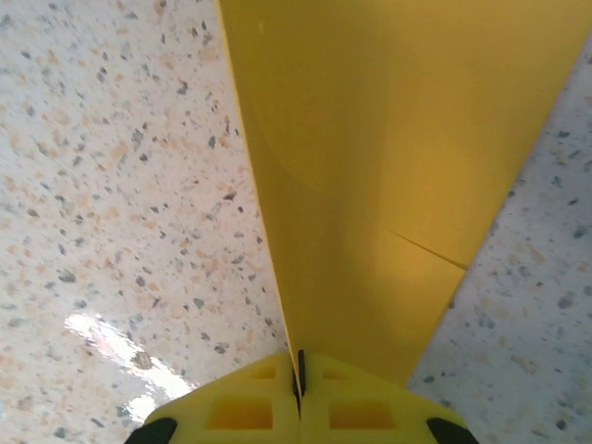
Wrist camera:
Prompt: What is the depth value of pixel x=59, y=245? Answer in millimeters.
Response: 107 mm

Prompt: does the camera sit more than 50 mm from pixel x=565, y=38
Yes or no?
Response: yes

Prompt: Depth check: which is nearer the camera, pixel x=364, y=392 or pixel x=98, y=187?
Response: pixel x=364, y=392

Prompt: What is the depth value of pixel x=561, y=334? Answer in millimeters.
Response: 91 mm

